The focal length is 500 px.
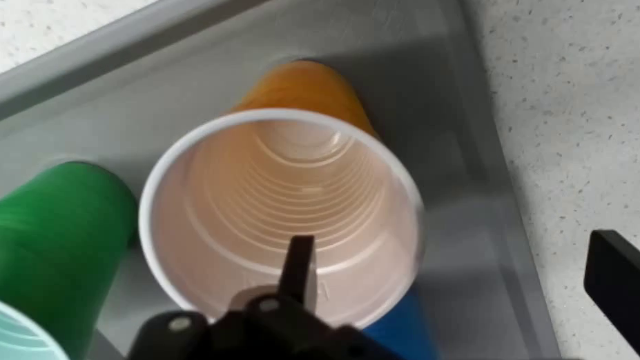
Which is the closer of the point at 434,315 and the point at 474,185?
the point at 474,185

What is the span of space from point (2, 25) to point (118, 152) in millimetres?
78

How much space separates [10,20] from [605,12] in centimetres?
29.0

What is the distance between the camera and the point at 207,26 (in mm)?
251

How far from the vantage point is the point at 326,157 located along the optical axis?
0.270m

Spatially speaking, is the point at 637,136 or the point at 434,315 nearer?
the point at 637,136

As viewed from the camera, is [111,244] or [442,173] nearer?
[111,244]

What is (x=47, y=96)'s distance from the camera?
269mm

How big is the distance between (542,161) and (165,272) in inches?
8.55

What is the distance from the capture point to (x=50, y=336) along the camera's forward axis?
18.9 centimetres

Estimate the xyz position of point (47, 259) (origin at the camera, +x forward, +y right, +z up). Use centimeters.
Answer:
(21.6, -11.2, -3.3)

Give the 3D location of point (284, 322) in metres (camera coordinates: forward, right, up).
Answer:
(0.104, -0.007, -0.030)

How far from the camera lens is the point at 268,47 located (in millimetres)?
255

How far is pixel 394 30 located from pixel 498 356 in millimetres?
251

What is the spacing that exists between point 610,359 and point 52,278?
14.74 inches

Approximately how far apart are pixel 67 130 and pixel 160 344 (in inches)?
8.46

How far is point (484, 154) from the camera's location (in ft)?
0.905

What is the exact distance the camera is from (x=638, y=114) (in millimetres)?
269

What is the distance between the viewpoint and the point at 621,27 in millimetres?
247

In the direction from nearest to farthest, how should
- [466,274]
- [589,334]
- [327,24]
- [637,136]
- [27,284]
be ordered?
[27,284] < [327,24] < [637,136] < [466,274] < [589,334]

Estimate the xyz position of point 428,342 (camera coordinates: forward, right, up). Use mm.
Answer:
(282, 62, -93)

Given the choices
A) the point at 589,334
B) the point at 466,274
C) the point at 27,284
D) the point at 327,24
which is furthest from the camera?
the point at 589,334

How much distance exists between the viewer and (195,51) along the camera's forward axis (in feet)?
0.844
